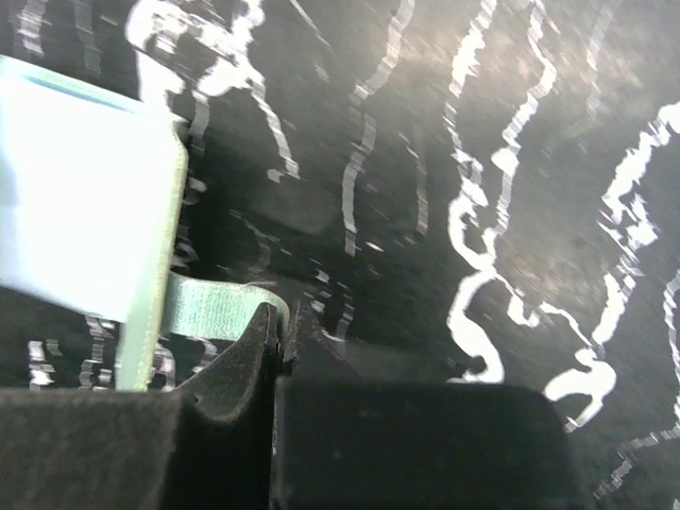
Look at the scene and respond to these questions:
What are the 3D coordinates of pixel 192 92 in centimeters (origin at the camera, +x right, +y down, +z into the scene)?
(-6.1, -6.7, 18.7)

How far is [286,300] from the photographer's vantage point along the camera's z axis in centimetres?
20.2

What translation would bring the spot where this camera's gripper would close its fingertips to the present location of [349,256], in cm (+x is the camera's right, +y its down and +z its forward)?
(2.1, -1.8, 4.4)

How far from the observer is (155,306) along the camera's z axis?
7.68 inches

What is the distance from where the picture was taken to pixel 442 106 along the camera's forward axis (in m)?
0.171

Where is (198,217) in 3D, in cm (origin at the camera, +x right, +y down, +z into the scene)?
(-6.3, -1.7, 20.0)

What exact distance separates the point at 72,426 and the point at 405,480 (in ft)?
0.074

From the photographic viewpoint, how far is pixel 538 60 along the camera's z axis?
16.1 centimetres

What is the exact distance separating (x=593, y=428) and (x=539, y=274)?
0.069 metres

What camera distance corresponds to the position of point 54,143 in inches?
7.43

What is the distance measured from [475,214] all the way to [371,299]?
54 mm

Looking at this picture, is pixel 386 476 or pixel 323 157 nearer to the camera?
pixel 386 476

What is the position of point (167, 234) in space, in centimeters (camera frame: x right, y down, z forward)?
(-7.3, -0.9, 18.9)

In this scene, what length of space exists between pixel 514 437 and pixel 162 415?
0.025 metres

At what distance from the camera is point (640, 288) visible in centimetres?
17.3

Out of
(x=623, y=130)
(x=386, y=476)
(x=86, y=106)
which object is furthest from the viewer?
(x=86, y=106)

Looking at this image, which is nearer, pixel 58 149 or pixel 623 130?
pixel 623 130

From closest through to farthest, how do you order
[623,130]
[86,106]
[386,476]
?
[386,476] → [623,130] → [86,106]

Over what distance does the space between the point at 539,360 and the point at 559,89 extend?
102 mm

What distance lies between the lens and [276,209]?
0.632 feet

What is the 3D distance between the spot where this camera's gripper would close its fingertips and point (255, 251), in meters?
0.058

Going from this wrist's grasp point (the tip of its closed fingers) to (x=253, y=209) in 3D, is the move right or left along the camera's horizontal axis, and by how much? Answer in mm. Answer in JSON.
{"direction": "left", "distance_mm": 19}

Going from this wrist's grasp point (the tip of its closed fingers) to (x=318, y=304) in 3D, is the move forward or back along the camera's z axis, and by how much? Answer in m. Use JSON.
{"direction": "forward", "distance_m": 0.051}

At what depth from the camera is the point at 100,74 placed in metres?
0.193

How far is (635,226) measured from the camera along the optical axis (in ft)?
0.553

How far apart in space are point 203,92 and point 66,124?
0.060 metres
